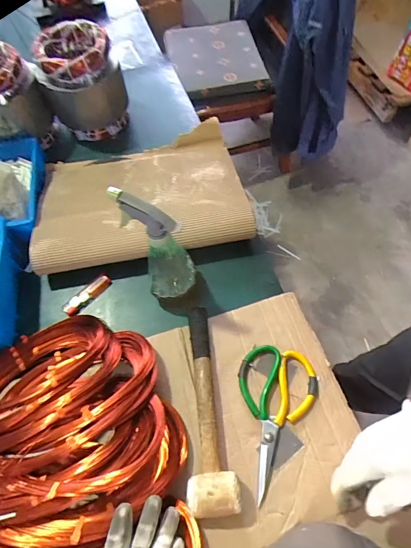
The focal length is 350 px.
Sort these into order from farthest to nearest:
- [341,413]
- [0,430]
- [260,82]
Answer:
[260,82], [341,413], [0,430]

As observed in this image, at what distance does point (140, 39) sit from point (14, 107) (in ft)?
1.620

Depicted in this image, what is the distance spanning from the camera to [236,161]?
6.059 feet

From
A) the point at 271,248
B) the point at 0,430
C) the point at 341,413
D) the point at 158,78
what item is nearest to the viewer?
the point at 0,430

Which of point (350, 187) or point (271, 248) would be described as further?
point (350, 187)

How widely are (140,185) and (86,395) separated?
376 millimetres

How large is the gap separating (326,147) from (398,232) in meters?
0.515

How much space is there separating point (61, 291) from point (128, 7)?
936 millimetres

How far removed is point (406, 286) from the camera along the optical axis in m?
1.457

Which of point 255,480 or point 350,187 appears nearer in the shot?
point 255,480

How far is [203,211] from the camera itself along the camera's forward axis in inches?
23.05

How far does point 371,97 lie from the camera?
2035mm

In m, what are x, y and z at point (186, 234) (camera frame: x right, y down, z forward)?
(-0.031, -0.066, 0.577)

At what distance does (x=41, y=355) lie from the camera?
51.6cm

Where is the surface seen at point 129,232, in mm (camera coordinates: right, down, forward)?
(-121, -65, 556)

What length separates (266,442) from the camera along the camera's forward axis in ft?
1.474

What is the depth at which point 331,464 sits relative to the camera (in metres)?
0.442

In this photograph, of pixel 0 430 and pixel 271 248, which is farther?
pixel 271 248

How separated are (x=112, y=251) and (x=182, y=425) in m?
0.284

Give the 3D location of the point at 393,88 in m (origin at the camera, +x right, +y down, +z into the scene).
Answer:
(1.059, -1.044, 1.965)

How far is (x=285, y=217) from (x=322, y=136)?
38.1cm

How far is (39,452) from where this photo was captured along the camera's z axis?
15.86 inches

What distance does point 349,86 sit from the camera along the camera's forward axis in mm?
2139
